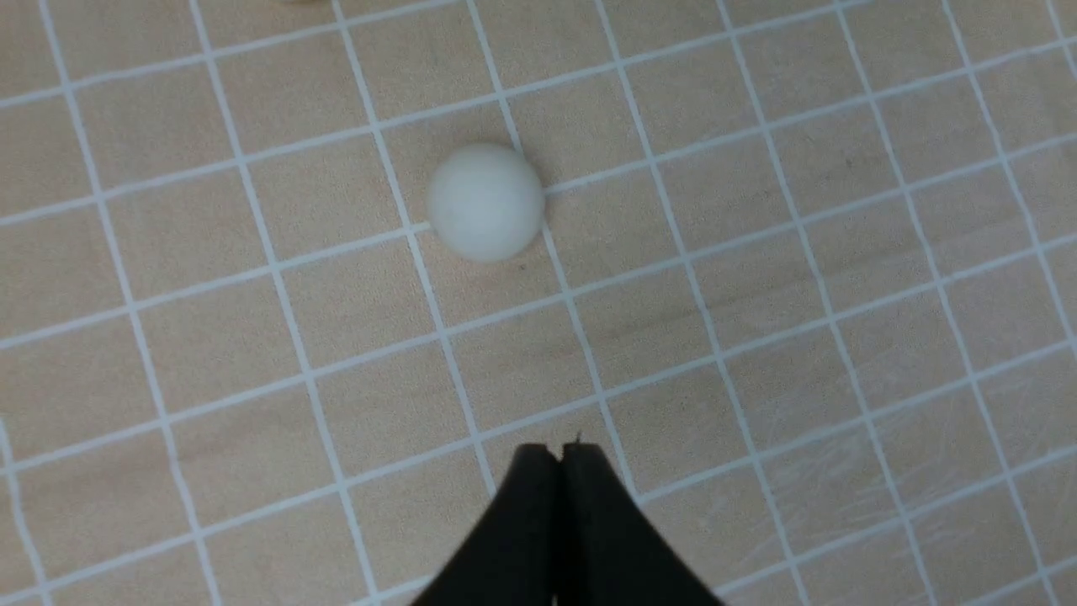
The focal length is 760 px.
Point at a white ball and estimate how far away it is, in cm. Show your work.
Position in the image: (484, 194)
Endpoints: (445, 161), (528, 244)
Span in pixels = √((528 − 445)² + (244 − 161)²) = 117 px
Real span ≈ 3.9 cm
Depth = focal length × real span / span in pixels = 760 × 3.9 / 117 = 25.3 cm
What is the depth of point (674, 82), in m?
0.30
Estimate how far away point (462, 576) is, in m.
0.08
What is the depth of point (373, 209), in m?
0.27
